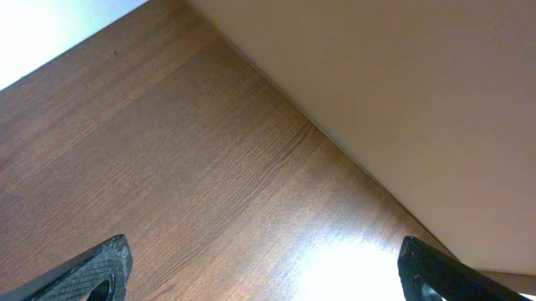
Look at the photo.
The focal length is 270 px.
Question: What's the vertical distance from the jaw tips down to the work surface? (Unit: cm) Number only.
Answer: 37.6

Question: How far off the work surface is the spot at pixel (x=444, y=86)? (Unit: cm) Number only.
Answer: 24.5

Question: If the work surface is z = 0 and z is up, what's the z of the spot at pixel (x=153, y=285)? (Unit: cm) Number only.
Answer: 0.0

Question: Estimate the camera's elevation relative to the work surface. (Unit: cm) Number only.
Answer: 47.5

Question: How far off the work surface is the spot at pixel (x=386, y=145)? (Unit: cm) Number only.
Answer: 10.0

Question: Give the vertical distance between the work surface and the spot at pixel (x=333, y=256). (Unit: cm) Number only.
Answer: 0.0

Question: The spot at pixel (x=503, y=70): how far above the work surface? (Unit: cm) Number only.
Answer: 29.7

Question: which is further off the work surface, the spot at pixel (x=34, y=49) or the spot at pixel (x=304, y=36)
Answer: spot at pixel (x=304, y=36)

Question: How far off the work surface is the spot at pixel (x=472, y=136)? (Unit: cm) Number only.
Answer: 22.0

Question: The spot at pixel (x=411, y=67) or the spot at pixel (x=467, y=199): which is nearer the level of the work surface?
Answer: spot at pixel (x=467, y=199)

